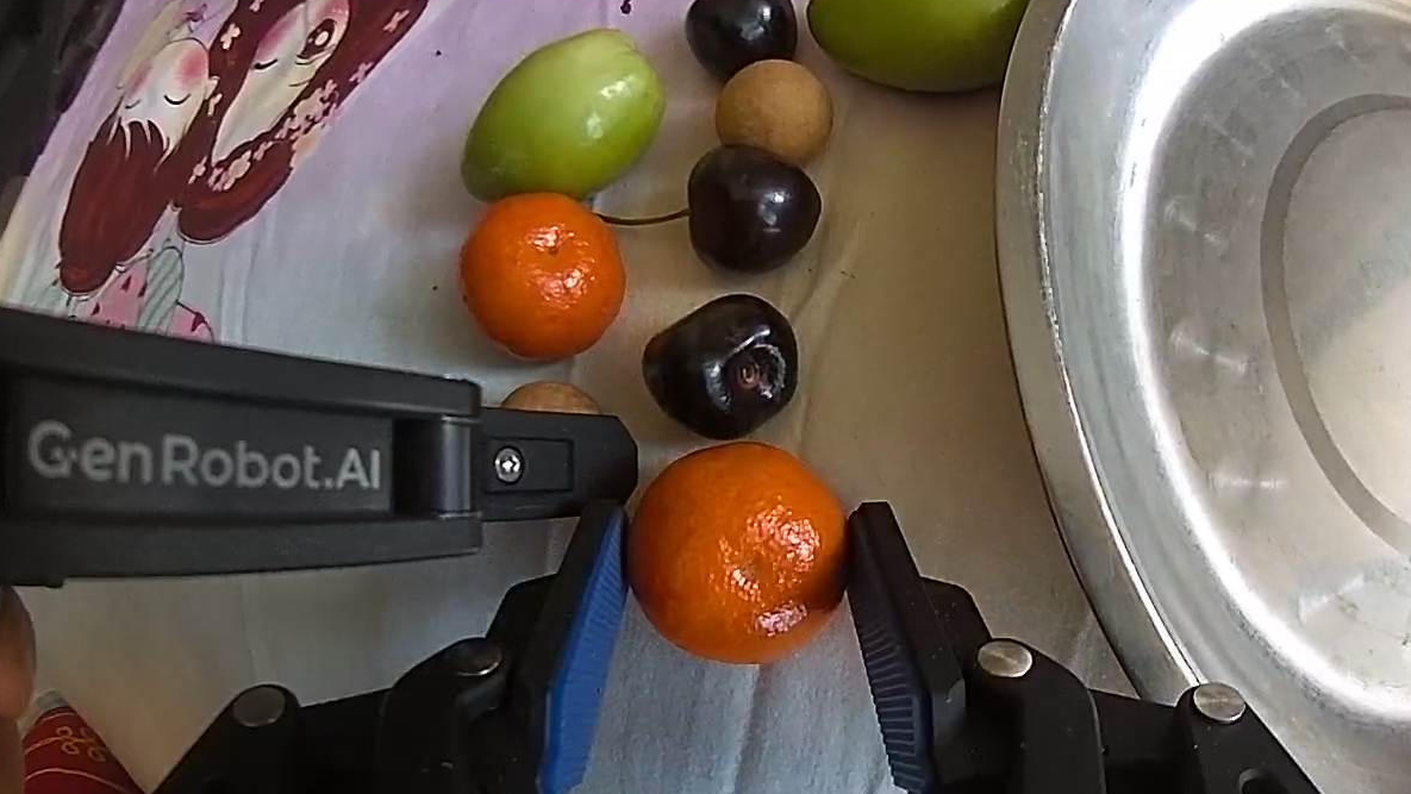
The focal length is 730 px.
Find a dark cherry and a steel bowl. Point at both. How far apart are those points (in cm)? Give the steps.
Dark cherry: at (718, 372), depth ≈ 13.4 cm
Steel bowl: at (1334, 168), depth ≈ 12.5 cm
Gap across the image ≈ 15.1 cm
Depth gap = 13.4 - 12.5 = 0.9 cm
Distance = √(gap across the image² + depth gap²) = √(15.1² + 0.9²) = 15.1 cm
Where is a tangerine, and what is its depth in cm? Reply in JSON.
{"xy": [738, 538], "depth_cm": 10.9}
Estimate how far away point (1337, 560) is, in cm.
10.1
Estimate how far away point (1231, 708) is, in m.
0.062
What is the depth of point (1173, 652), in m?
0.084
